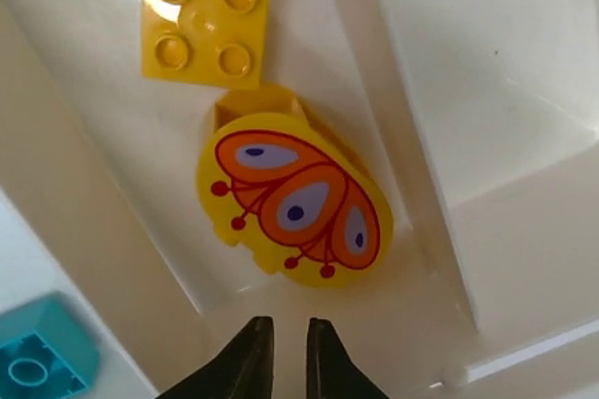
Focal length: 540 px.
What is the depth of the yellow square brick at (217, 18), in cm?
14.4
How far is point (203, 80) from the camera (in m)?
0.152
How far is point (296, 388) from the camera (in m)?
0.162
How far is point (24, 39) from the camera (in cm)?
15.7
